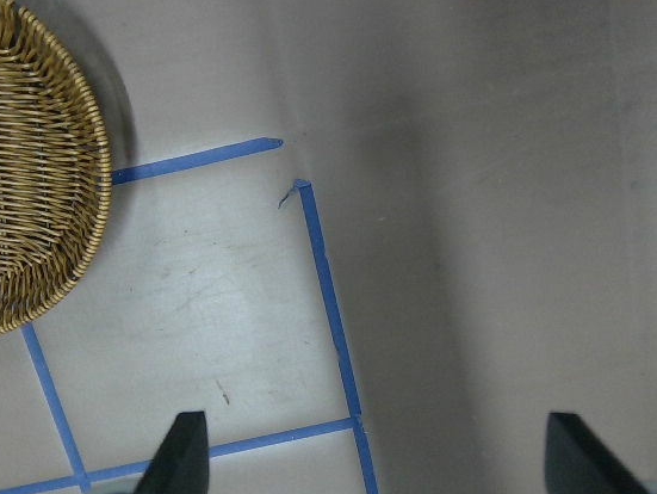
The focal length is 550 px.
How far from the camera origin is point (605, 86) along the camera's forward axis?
0.404m

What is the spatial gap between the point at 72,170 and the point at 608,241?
404mm

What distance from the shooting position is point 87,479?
0.455 m

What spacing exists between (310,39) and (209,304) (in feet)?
0.686

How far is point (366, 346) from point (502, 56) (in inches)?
9.36

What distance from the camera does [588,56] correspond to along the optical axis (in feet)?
1.307

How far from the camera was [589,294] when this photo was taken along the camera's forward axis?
438 mm

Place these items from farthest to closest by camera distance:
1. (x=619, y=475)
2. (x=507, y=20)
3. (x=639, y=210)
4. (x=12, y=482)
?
1. (x=12, y=482)
2. (x=639, y=210)
3. (x=507, y=20)
4. (x=619, y=475)

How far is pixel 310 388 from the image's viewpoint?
0.445m

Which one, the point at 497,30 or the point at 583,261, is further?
the point at 583,261

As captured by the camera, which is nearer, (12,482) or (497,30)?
(497,30)

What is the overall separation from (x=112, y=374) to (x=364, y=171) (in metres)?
0.253

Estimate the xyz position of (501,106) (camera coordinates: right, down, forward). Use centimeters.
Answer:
(12.5, -10.1, 40.3)

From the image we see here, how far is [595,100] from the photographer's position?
0.405 meters

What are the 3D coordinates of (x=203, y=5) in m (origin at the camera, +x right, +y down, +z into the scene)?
(-0.086, -0.166, 0.378)

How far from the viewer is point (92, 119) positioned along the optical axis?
0.355m

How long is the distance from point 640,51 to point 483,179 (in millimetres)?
142

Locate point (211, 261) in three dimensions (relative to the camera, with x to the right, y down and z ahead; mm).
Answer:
(-89, 11, 418)

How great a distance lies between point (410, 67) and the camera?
39.4 centimetres

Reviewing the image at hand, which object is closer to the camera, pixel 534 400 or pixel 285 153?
pixel 285 153

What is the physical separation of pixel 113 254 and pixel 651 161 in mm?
409

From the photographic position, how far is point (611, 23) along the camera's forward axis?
0.395m

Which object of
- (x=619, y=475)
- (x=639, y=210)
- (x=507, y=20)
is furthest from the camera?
(x=639, y=210)
